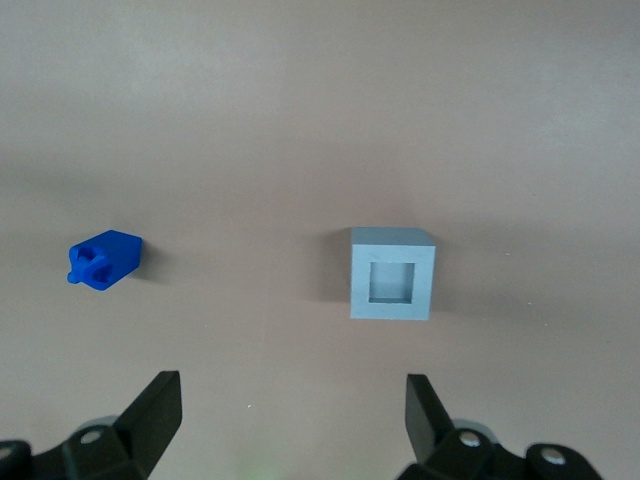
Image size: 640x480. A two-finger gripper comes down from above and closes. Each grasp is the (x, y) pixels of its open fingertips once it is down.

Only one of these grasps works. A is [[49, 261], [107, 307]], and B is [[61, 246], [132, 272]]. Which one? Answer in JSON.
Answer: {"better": "B", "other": "slips"}

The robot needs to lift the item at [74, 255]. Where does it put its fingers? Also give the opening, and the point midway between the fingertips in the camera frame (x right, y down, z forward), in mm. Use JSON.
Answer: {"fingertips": [[66, 240], [127, 285]], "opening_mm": 87, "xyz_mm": [-272, 27, 459]}

